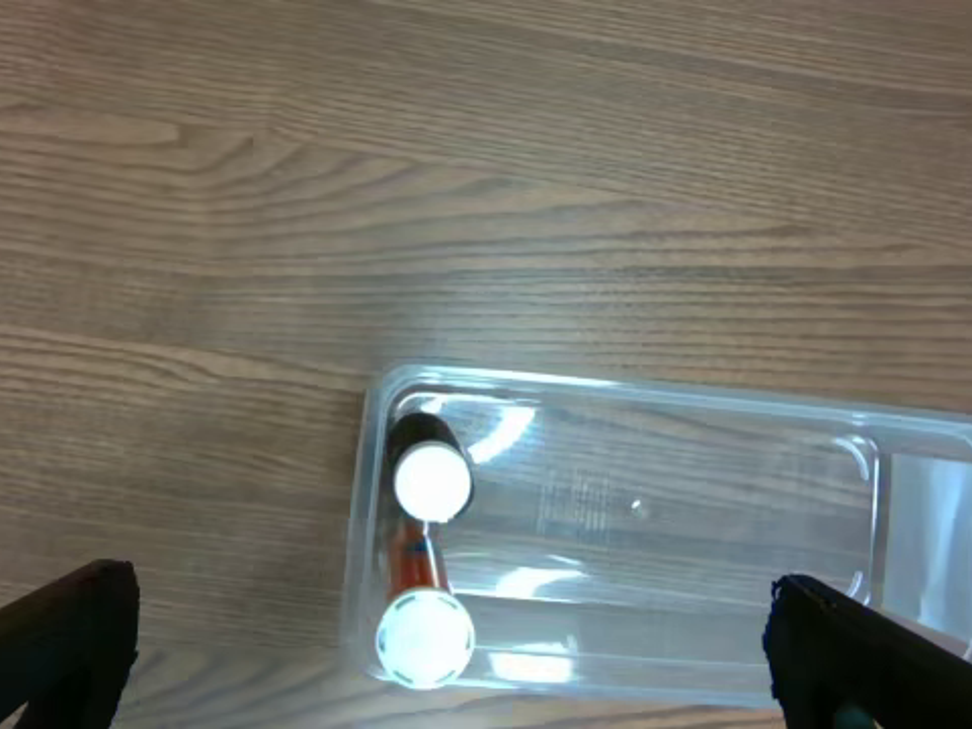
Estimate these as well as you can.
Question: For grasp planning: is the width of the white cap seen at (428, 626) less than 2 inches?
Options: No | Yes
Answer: Yes

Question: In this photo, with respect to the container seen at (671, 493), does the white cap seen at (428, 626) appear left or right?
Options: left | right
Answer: left

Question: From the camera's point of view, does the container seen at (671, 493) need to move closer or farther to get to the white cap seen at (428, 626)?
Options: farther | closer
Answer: closer

